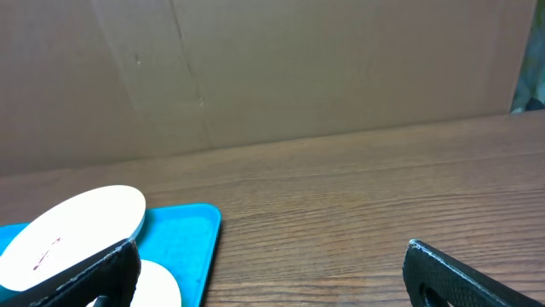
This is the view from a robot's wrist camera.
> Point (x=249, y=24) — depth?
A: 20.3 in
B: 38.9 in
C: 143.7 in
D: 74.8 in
A
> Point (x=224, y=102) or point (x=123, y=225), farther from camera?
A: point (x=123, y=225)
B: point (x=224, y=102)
B
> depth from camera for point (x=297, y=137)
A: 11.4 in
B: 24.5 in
B
